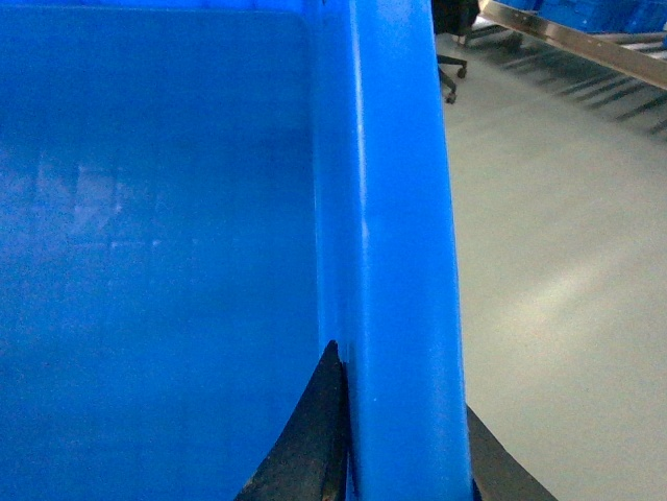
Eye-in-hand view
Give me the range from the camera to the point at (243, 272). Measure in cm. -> around 22.0 centimetres
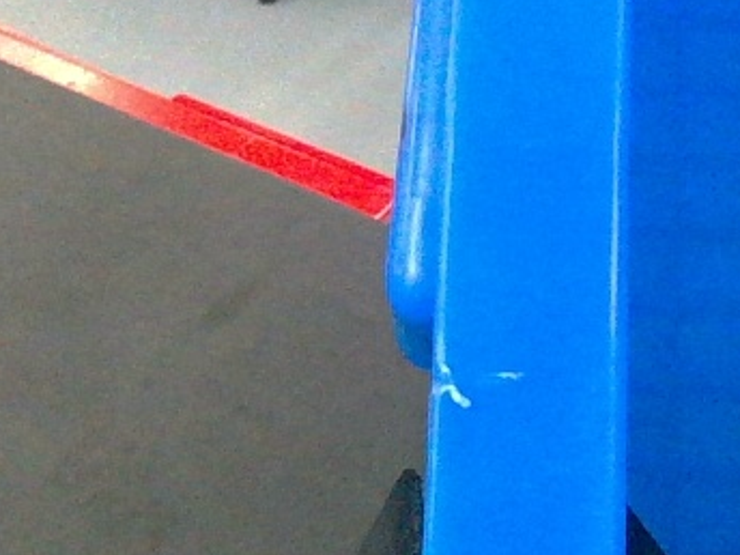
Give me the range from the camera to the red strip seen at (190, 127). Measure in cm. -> around 65.0 centimetres
